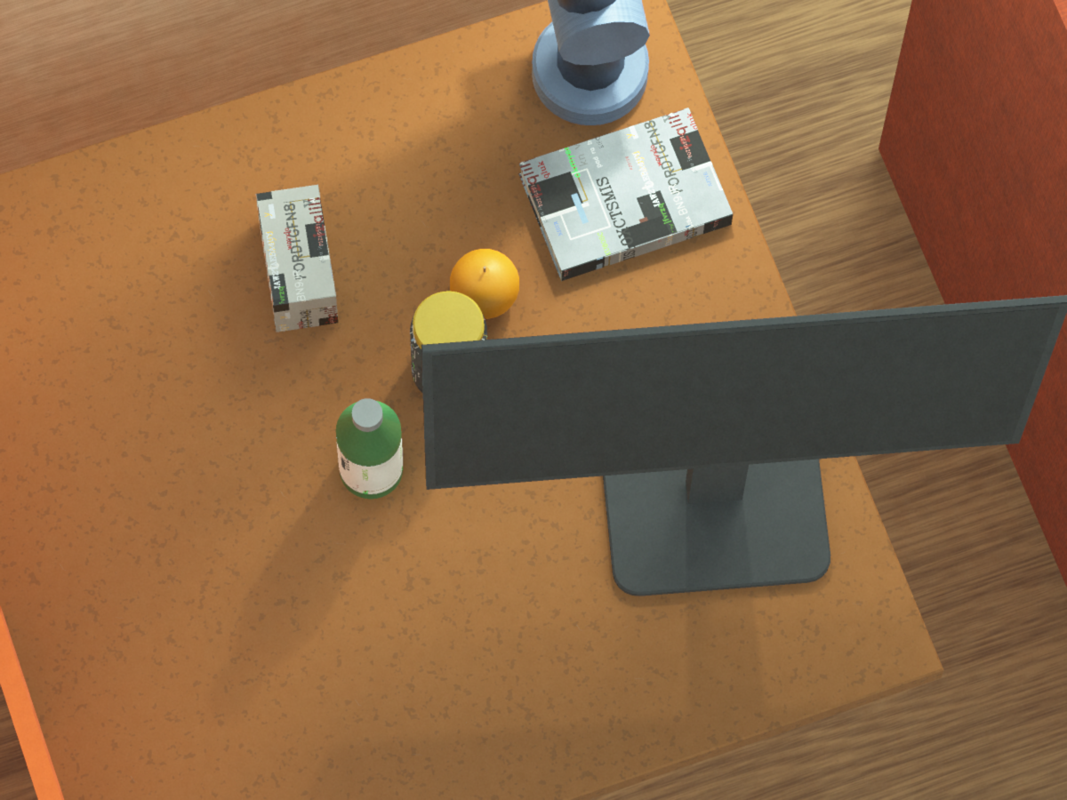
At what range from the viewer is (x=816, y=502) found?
401.5 centimetres

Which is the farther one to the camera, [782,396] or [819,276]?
[819,276]

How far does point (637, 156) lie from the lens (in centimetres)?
413.2

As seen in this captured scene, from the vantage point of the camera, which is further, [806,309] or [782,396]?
[806,309]

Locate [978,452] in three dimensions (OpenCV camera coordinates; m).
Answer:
(0.540, 0.064, 4.827)

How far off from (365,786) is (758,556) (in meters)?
0.457

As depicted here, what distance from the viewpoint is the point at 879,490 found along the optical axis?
4.808 m

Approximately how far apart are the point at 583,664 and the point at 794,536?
9.86 inches

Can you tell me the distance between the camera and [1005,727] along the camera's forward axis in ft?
15.427

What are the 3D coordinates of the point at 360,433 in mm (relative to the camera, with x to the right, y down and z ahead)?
(-169, 33, 3897)

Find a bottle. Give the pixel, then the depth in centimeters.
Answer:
(369,449), 390.8 centimeters

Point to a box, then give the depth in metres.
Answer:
(297, 258), 4.035 metres

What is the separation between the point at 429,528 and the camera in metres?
4.010

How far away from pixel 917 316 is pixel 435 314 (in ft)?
1.934

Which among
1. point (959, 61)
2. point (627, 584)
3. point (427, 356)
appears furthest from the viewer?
point (959, 61)

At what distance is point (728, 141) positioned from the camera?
4.972m

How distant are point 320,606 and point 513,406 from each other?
406 mm

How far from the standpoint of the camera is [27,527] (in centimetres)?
400.4

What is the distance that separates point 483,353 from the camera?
3.553m
